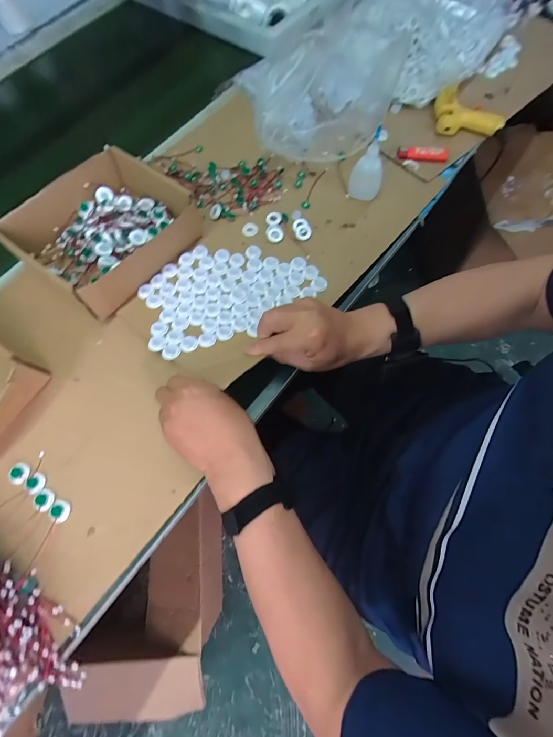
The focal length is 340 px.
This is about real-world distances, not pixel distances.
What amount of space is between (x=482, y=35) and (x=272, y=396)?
0.762 m

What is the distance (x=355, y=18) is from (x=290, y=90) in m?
0.384

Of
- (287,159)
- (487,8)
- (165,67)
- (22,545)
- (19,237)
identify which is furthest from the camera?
(165,67)

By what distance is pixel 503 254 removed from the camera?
0.882 m

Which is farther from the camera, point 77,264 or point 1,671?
point 77,264

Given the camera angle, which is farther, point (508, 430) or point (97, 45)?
point (97, 45)

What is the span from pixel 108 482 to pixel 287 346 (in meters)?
0.272

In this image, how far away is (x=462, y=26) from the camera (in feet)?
1.993

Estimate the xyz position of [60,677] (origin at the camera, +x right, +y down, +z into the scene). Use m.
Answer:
(-0.222, 0.316, 0.351)

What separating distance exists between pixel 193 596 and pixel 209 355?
25.29 inches

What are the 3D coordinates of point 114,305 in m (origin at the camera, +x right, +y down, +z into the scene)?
(-0.221, -0.087, 0.468)

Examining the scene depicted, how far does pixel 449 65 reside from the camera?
0.592 meters

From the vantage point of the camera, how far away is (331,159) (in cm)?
54.9

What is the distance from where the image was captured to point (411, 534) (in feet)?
1.174

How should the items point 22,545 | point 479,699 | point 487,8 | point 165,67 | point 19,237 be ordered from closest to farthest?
point 479,699, point 22,545, point 19,237, point 487,8, point 165,67

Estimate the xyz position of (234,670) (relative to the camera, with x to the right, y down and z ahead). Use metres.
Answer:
(-0.117, 0.834, 0.947)

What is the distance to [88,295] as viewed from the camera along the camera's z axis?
0.435 metres

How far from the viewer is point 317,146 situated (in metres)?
0.548

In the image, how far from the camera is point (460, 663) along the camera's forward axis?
0.810 feet

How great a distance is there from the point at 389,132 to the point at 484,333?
15.59 inches

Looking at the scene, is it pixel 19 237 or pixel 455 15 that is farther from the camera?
pixel 455 15

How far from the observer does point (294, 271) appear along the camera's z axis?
49.3 cm

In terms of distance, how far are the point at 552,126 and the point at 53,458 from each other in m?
1.665
